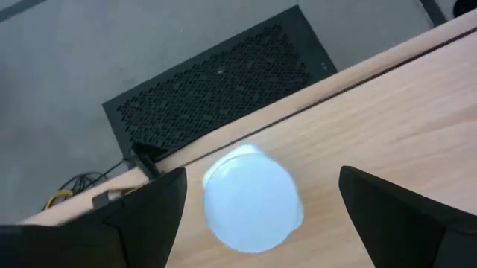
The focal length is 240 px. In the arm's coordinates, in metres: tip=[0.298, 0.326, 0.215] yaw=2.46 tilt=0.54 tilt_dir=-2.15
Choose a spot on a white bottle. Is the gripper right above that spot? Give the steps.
White bottle: at (252, 202)
Where the gripper would land: (263, 178)
Gap right in the image ~ -0.006 m
Gap up in the image ~ -0.010 m
Image right, in the arm's axes = (cos(yaw), sin(yaw)) = (cos(2.46), sin(2.46)) = (-0.777, 0.630)
Image up, in the arm's axes = (-sin(yaw), cos(yaw)) = (-0.630, -0.777)
Move = gap right * image right + gap up * image up = -0.006 * (-0.777, 0.630) + (-0.010) * (-0.630, -0.777) = (0.011, 0.004) m
Goal = tip + move = (0.298, 0.326) + (0.011, 0.004) = (0.309, 0.330) m
Distance to move = sqrt(0.011**2 + 0.004**2) = 0.012 m
Lined up (within 0.02 m)? 0.012 < 0.02, so yes
